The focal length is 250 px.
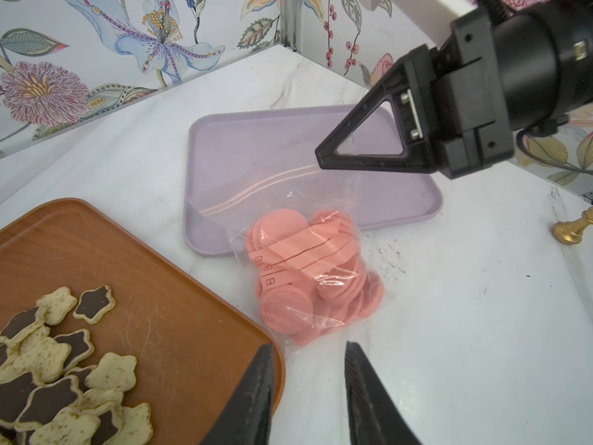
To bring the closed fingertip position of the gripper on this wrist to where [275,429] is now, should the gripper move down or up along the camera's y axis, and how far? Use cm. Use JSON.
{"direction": "down", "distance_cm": 9.6}

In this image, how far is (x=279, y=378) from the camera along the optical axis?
20.0 centimetres

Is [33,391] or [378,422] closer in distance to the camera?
[378,422]

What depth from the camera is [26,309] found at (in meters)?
0.231

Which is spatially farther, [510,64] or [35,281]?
[35,281]

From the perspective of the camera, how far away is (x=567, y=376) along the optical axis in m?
0.210

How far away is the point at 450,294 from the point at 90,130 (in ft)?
1.626

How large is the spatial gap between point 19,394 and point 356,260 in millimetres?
237

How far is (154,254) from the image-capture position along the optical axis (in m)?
0.252

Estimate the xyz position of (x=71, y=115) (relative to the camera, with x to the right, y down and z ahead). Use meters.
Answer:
(-0.335, -0.151, 0.392)

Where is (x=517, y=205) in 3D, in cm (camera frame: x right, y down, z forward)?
(29.6, -2.2, 31.5)

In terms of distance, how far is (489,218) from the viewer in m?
0.301

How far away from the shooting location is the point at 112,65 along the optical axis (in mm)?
394

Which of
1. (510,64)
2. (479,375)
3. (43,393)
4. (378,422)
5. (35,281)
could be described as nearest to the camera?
(378,422)

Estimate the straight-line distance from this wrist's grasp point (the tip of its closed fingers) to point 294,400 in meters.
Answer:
0.132

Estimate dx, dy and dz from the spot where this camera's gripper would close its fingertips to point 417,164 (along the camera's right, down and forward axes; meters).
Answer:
(0.069, -0.082, 0.053)

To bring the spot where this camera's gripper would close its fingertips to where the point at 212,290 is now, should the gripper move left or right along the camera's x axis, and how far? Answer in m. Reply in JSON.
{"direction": "left", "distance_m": 0.081}

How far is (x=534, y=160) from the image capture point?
403mm

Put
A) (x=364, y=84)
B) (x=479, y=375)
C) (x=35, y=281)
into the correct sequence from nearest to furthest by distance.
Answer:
(x=479, y=375) → (x=35, y=281) → (x=364, y=84)

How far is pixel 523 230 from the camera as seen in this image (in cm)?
29.4

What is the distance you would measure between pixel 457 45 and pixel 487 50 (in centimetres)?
1.3

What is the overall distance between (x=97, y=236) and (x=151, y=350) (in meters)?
0.131

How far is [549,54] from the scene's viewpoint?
0.364 feet

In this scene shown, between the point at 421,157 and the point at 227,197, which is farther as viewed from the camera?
the point at 227,197

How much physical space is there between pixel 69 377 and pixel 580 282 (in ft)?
1.564

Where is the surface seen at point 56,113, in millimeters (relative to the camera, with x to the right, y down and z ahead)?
(-344, -148, 378)

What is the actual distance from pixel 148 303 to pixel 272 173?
0.615ft
